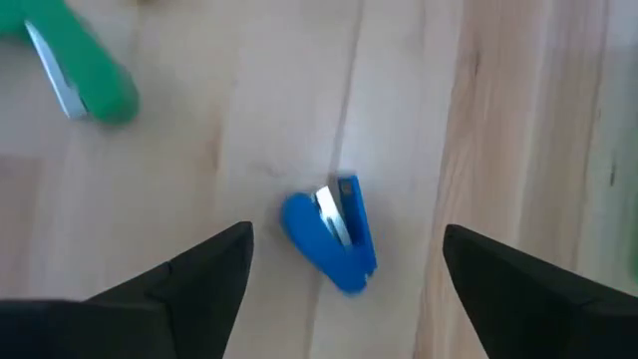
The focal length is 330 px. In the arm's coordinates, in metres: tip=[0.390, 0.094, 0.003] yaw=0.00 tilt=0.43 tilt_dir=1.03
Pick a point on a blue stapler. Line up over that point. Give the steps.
Blue stapler: at (331, 237)
Spot straight below the gripper: (342, 232)
Error right in the image ≈ -0.005 m
Error up in the image ≈ -0.001 m
Image right, in the arm's axes = (cos(yaw), sin(yaw)) = (cos(0.00), sin(0.00)) = (1.000, 0.000)
Image up, in the arm's axes = (-sin(yaw), cos(yaw)) = (0.000, 1.000)
Move = error right · image right + error up · image up = -0.005 · (1.000, 0.000) + (-0.001) · (0.000, 1.000) = (-0.005, -0.001) m
Goal = tip + move = (0.390, 0.094) + (-0.005, -0.001) = (0.385, 0.093) m
Distance to move = √((-0.005)² + (-0.001)²) = 0.005 m
Already lined up (within 0.02 m)? 0.005 < 0.02, so yes
